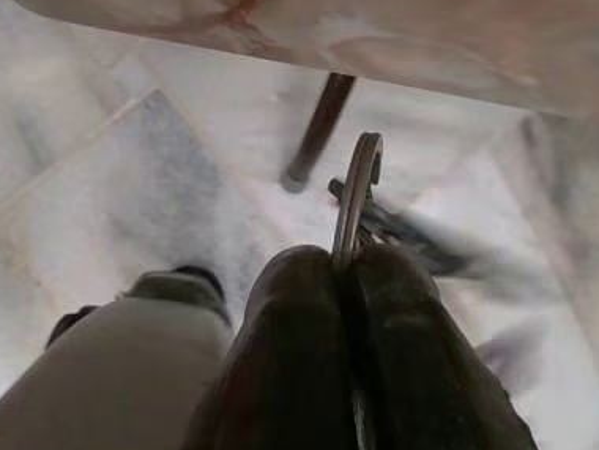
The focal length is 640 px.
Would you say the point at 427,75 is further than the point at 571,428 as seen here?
No

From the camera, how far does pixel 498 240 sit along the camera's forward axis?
659mm

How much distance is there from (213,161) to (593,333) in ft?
1.417

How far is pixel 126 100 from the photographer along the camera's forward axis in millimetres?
630

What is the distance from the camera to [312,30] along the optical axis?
33.4 centimetres

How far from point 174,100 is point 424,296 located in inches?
23.15

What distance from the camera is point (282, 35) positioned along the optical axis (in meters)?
0.349

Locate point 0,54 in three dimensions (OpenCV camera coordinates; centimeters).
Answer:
(-29.7, -16.9, 62.2)

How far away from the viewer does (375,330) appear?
0.071m

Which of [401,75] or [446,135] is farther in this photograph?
[446,135]

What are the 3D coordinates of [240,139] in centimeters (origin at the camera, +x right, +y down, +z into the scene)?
(-6.1, -8.5, 63.7)

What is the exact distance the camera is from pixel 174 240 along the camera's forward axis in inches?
24.86

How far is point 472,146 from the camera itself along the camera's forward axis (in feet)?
2.162

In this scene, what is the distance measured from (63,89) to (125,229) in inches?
5.99

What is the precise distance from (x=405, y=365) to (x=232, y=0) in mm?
284

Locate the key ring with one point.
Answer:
[357,193]

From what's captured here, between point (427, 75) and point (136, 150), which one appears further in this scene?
point (136, 150)

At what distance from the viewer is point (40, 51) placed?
2.050ft
